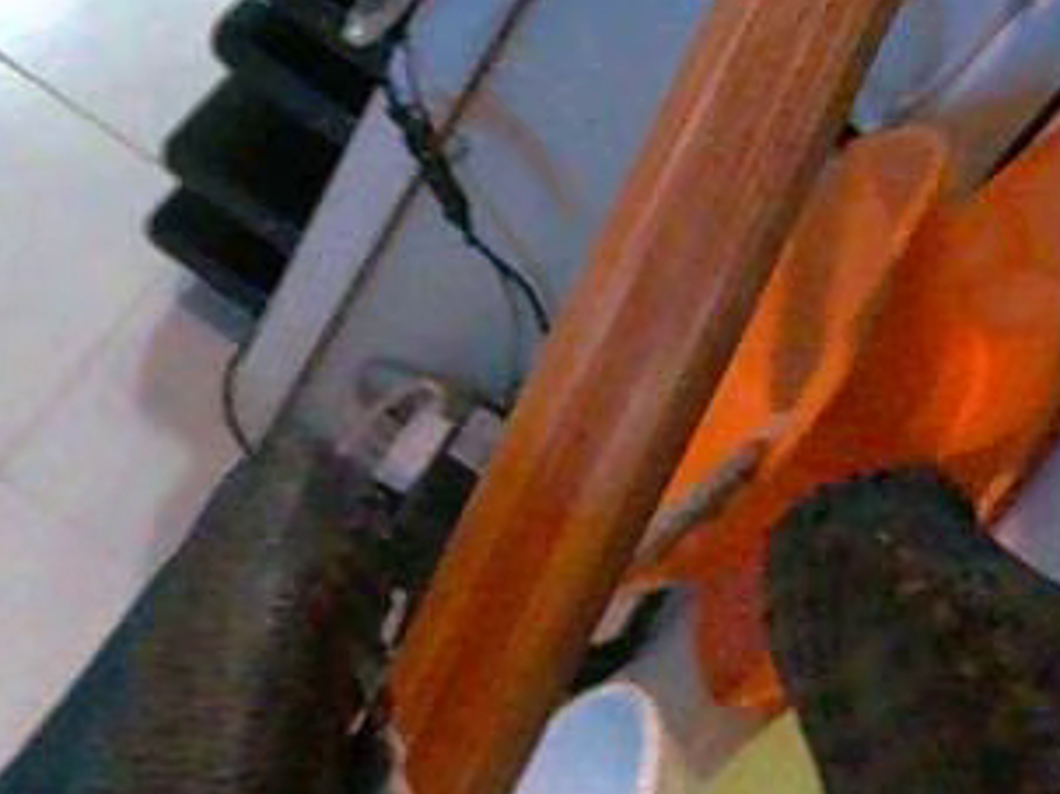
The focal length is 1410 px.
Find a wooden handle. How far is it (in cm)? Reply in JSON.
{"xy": [771, 152], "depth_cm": 9.7}
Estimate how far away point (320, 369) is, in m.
0.876
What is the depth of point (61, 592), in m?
0.859
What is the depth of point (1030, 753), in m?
0.070
